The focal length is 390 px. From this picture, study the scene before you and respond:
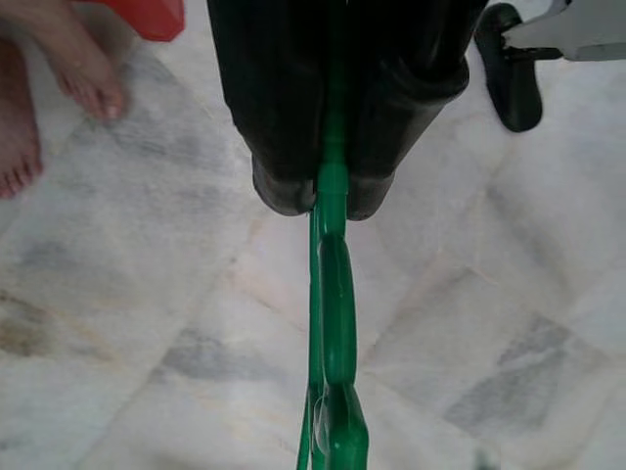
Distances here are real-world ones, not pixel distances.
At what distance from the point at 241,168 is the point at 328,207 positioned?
0.551 m

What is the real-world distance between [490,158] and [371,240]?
0.231 meters

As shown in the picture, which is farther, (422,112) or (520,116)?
(520,116)

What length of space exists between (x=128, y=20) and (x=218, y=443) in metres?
0.642

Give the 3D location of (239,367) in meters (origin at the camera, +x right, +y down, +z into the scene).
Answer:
(-0.120, 0.200, 0.626)

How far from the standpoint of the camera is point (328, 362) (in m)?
0.064

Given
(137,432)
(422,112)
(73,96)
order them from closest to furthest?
(422,112)
(73,96)
(137,432)

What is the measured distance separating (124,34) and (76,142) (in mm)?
176

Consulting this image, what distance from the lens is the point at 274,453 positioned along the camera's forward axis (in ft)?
2.109

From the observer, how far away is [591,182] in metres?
0.629

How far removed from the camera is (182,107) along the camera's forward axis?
0.586m

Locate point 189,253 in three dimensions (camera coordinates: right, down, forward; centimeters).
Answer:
(-19.4, 1.6, 60.7)

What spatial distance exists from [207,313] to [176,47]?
406 millimetres

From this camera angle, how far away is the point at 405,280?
0.625 m

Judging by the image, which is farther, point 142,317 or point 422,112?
point 142,317

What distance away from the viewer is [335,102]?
6.4cm

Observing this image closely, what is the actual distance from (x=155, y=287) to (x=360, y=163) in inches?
23.83

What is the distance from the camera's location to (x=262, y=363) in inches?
24.68

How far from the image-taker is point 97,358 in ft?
2.036

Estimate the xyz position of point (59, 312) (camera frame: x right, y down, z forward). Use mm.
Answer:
(-405, 110, 613)

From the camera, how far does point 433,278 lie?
62.7cm

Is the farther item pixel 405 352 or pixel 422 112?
pixel 405 352

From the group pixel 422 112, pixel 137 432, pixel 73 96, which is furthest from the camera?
pixel 137 432
